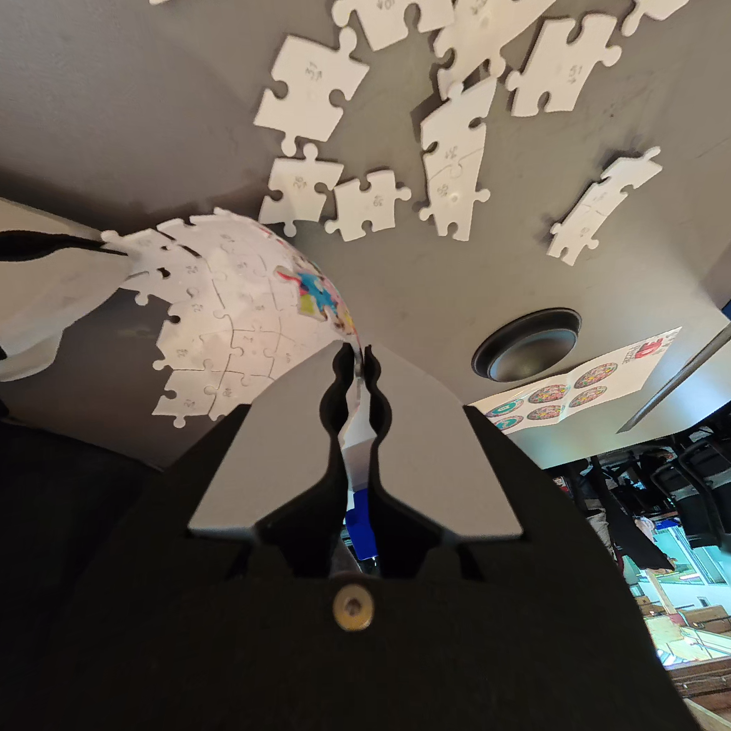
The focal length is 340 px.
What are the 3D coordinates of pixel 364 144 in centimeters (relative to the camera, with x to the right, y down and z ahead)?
(-0.1, -9.0, 13.9)

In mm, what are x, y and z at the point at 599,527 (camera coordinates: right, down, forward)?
(1191, 836, 1739)

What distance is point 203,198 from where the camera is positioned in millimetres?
141

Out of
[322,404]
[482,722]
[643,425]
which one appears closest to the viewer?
[482,722]

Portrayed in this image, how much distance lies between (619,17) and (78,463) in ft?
1.307

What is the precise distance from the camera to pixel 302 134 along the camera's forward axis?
0.129 metres

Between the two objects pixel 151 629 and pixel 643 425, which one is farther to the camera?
pixel 643 425

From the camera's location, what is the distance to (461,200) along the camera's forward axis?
0.540 feet

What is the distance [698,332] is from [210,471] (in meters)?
0.458

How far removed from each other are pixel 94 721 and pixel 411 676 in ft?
0.123

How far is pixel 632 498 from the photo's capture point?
11.948 feet

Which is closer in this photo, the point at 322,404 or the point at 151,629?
the point at 151,629

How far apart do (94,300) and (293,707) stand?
14.5 cm

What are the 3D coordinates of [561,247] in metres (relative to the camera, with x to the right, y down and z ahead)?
(0.113, -0.068, 0.201)

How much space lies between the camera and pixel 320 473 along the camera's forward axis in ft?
0.239

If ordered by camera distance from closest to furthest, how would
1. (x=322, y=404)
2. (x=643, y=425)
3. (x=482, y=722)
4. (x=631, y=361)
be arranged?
(x=482, y=722) < (x=322, y=404) < (x=631, y=361) < (x=643, y=425)

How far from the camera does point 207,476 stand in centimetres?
7.1

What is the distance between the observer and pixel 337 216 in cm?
16.1

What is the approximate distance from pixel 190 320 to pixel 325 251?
0.082 metres

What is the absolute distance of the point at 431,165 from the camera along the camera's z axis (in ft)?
0.489

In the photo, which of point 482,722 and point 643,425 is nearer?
point 482,722

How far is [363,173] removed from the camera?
148 millimetres

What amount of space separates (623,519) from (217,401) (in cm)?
238.3
